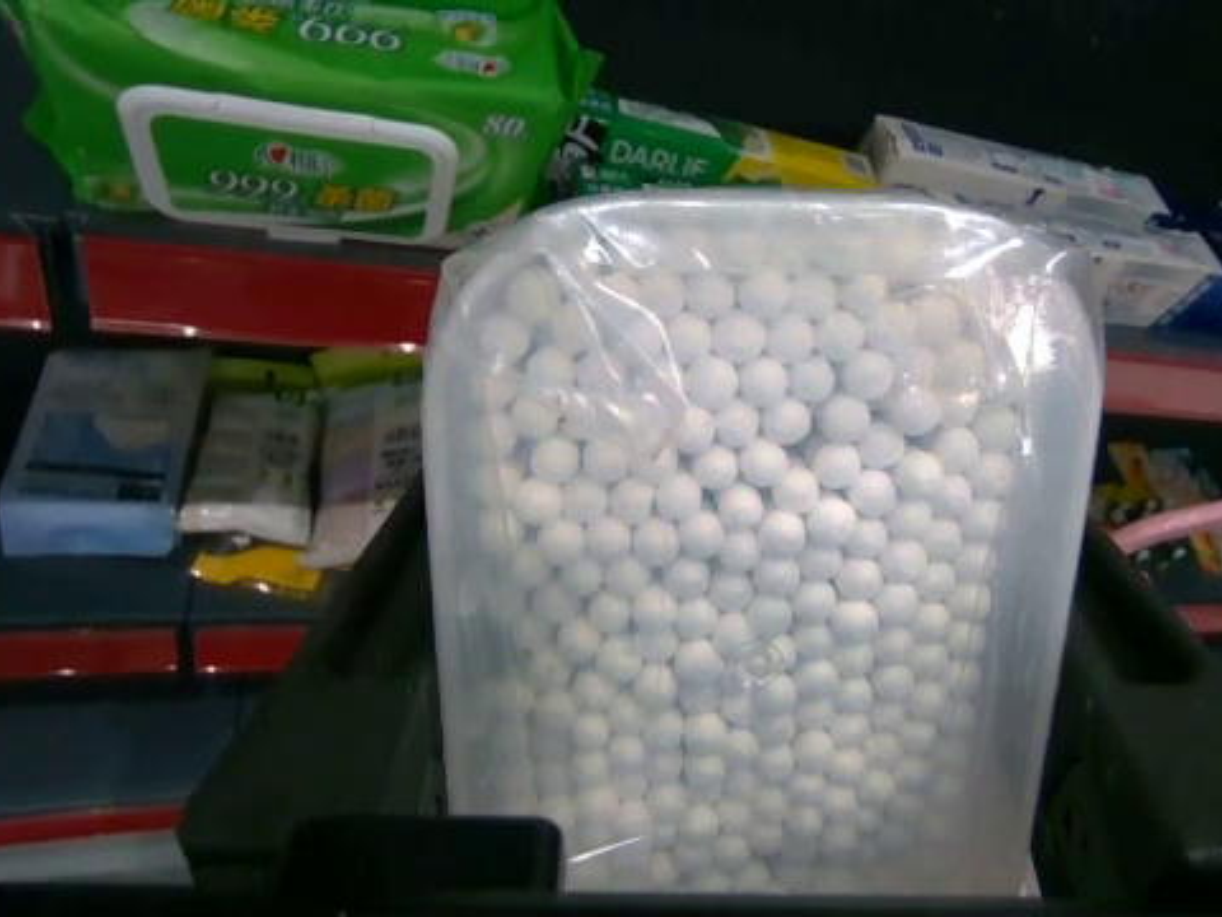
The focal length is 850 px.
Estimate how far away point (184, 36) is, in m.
0.280
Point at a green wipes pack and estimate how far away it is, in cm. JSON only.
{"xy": [311, 118], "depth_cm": 29.9}
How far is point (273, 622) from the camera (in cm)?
68.0
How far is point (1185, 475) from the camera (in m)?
1.092
